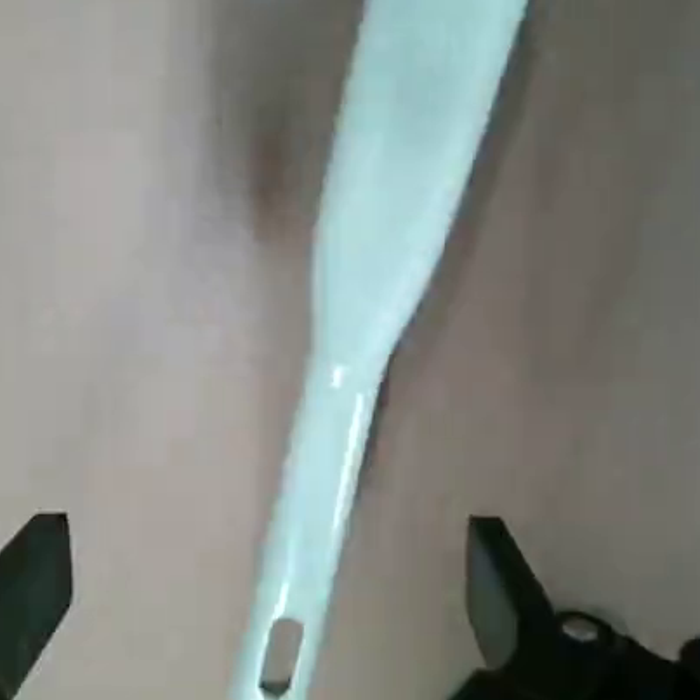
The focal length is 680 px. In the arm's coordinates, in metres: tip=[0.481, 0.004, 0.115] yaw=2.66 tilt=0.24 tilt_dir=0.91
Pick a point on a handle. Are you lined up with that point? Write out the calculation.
Handle: pixel (343, 403)
Where the gripper would land: (295, 391)
Offset right in the picture ≈ 0.015 m
Offset up in the picture ≈ 0.000 m
Picture right, in the arm's axes = (cos(yaw), sin(yaw)) = (cos(2.66), sin(2.66)) = (-0.886, 0.463)
Picture up, in the arm's axes = (-sin(yaw), cos(yaw)) = (-0.463, -0.886)
Move = offset right × picture right + offset up × picture up = 0.015 × (-0.886, 0.463) + 0.000 × (-0.463, -0.886) = (-0.013, 0.007) m
Goal = tip + move = (0.481, 0.004) + (-0.013, 0.007) = (0.468, 0.011) m
Distance to move = √((-0.013)² + 0.007²) = 0.015 m
Lined up (within 0.02 m)? 0.015 < 0.02, so yes
